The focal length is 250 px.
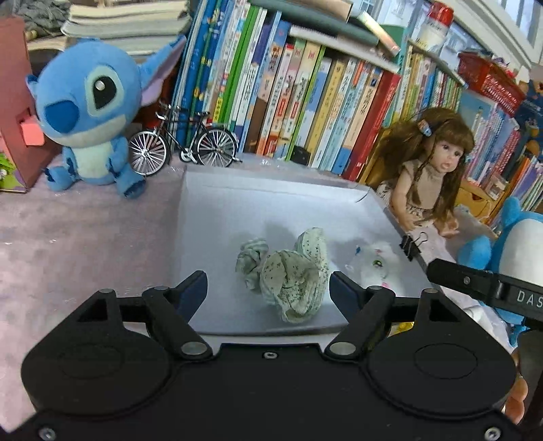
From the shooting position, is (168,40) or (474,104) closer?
(168,40)

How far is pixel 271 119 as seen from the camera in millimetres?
411

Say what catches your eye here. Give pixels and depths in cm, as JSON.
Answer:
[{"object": "white open box", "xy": [210, 217], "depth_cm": 29.2}, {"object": "blue Stitch plush", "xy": [87, 111], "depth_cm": 18.6}, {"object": "small white plush", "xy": [376, 263], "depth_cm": 24.6}]

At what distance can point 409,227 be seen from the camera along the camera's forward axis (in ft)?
1.126

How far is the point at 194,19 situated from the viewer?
26.3 centimetres

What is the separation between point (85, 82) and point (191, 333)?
246mm

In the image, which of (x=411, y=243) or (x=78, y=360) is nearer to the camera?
(x=78, y=360)

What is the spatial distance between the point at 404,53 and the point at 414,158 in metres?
0.203

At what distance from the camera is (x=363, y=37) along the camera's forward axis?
1.036ft

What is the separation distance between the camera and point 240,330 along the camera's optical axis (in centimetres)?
19.4

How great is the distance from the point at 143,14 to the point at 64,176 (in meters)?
0.234

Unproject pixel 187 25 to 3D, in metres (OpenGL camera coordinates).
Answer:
(-0.111, 0.255, -0.259)

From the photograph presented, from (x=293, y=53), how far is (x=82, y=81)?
306 mm

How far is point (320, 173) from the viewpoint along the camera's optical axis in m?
0.480

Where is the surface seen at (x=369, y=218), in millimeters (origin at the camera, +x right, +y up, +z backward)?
(157, -7, -379)

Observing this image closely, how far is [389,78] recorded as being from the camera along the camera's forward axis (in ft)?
1.167

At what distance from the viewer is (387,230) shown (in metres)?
0.349

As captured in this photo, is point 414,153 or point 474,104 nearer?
point 414,153
